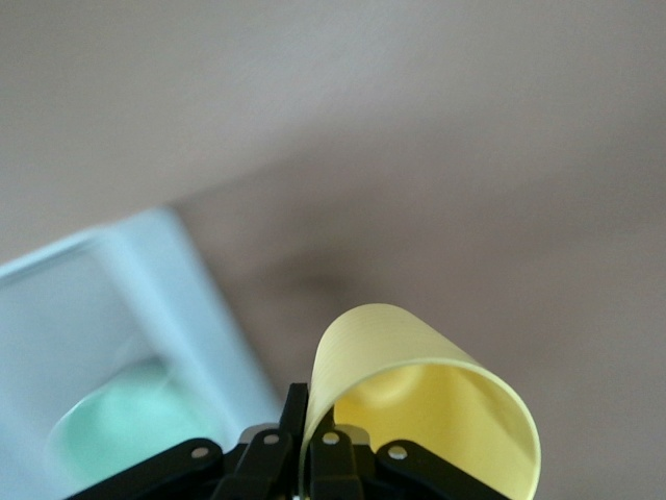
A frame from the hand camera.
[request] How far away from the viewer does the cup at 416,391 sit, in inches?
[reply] 8.6 inches
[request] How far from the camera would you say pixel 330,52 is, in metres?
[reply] 0.262 metres
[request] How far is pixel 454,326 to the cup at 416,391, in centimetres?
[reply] 13.9 centimetres
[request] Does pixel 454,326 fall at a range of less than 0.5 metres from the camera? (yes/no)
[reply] yes
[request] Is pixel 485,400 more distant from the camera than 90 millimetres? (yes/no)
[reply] yes
